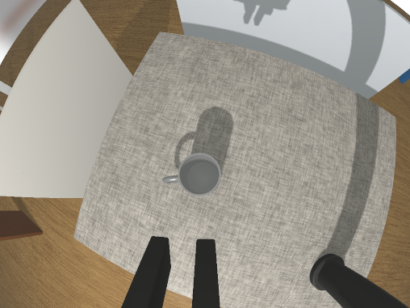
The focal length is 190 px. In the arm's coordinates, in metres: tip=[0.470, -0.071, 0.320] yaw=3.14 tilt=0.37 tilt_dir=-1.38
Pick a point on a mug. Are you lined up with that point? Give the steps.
Mug: at (197, 175)
Where the gripper would land: (208, 207)
Gap right in the picture ≈ -0.023 m
Gap up in the picture ≈ 0.066 m
Picture right, in the arm's axes = (cos(yaw), sin(yaw)) = (cos(3.14), sin(3.14)) = (-1.000, 0.002)
Picture up, in the arm's axes = (-sin(yaw), cos(yaw)) = (-0.002, -1.000)
Move = gap right * picture right + gap up * picture up = -0.023 * (-1.000, 0.002) + 0.066 * (-0.002, -1.000) = (0.023, -0.066) m
New position = tip + move = (0.470, -0.071) + (0.023, -0.066) = (0.493, -0.137) m
Distance to move = sqrt(0.023^2 + (-0.066)^2) = 0.070 m
Lined up (within 0.02 m)? 0.070 >= 0.02, so no
